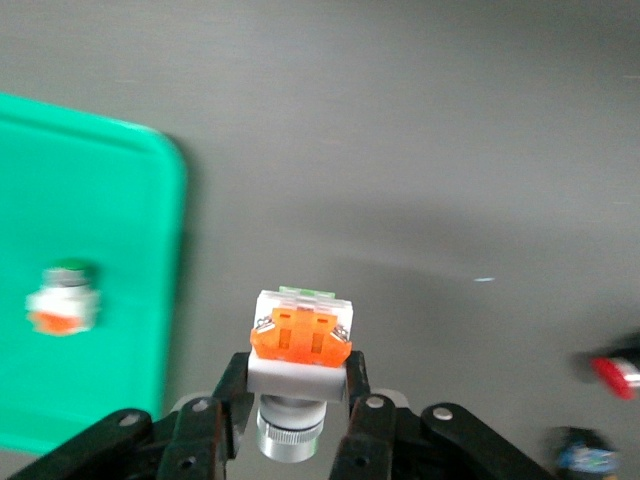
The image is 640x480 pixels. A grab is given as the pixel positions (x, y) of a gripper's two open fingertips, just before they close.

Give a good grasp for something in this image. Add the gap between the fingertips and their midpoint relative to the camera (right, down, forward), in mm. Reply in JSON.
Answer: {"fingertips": [[41, 285], [107, 297]], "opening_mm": 61, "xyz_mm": [-225, 43, 348]}

